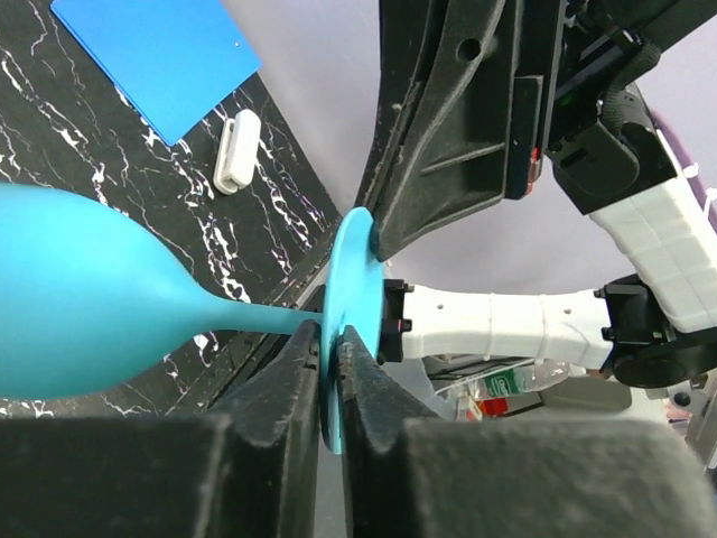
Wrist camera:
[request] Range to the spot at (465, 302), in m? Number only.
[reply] 0.486
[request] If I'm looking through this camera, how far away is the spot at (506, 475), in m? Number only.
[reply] 0.032
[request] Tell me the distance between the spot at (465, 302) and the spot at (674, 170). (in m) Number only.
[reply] 0.224
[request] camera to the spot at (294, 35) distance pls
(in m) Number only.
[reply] 0.684
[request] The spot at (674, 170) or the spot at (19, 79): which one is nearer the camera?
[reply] spot at (674, 170)
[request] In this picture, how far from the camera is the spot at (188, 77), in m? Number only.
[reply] 0.544
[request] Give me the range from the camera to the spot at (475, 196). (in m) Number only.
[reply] 0.209
